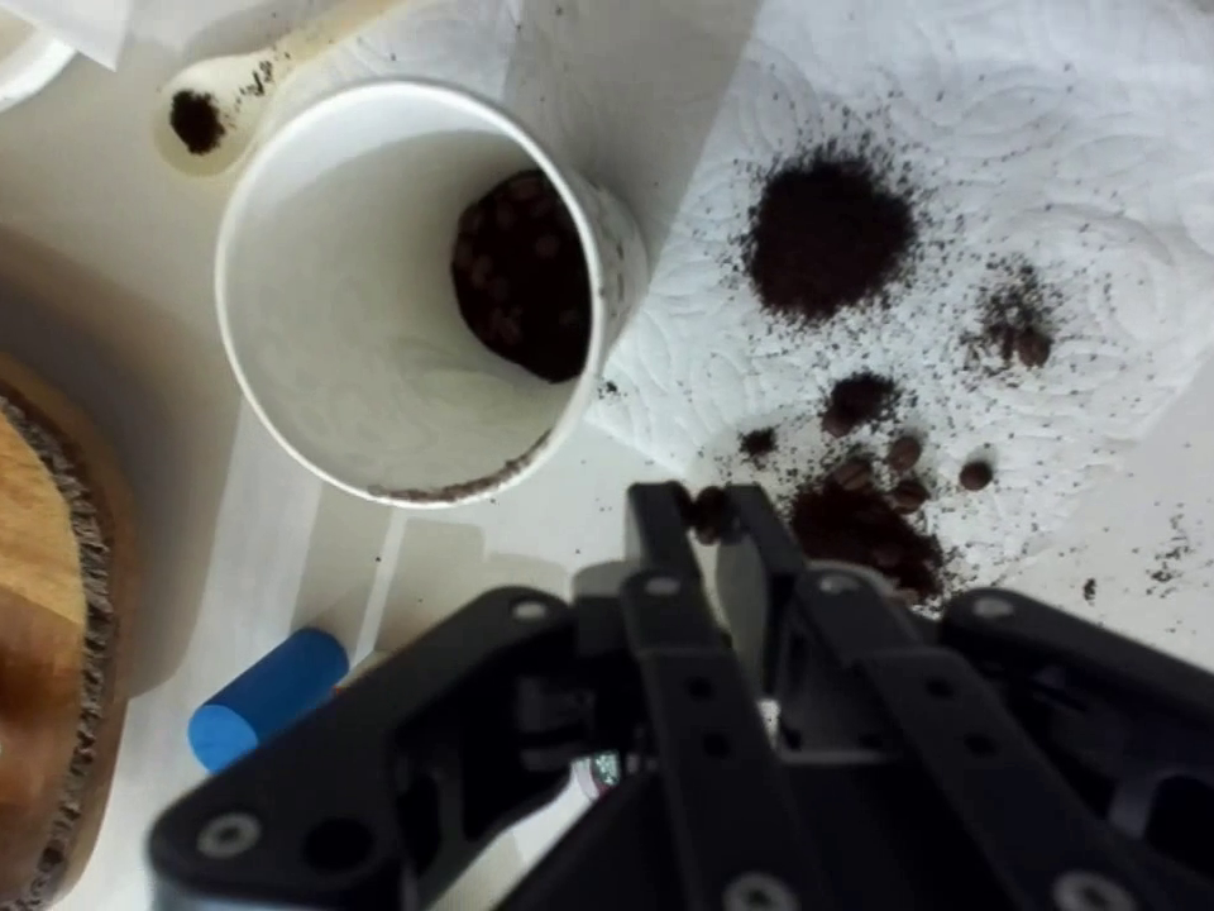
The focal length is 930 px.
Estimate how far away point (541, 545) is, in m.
0.323
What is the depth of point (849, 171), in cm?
26.1
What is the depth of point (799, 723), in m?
0.132
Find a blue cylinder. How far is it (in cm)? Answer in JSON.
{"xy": [291, 681], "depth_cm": 33.5}
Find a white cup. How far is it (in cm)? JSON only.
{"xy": [409, 415], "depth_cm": 24.2}
